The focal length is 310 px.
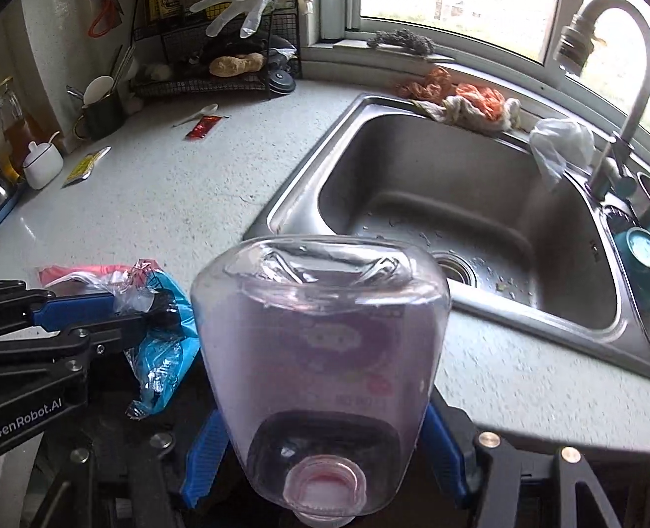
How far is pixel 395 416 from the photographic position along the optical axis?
8.2 centimetres

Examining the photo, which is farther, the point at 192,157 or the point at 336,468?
the point at 192,157

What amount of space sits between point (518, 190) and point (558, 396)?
0.434 m

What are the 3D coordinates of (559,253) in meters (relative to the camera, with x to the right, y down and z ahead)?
(0.413, -0.034, 0.419)

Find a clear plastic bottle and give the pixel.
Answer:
[319, 360]

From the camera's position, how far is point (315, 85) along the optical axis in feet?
1.776

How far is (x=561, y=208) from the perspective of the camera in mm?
418

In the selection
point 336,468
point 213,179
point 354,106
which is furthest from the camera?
point 354,106

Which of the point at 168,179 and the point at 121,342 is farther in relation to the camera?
the point at 168,179

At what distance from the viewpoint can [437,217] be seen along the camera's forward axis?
55.5 cm

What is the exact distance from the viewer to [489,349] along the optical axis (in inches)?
7.82

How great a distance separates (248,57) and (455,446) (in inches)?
23.43

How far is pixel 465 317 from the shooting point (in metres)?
0.216

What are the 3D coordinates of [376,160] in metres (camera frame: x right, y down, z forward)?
(0.091, -0.185, 0.514)

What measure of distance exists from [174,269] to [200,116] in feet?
1.178

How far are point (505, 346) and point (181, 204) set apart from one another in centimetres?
34.1

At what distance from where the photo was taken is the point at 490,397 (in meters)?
0.175

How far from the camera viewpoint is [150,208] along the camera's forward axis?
0.303 meters
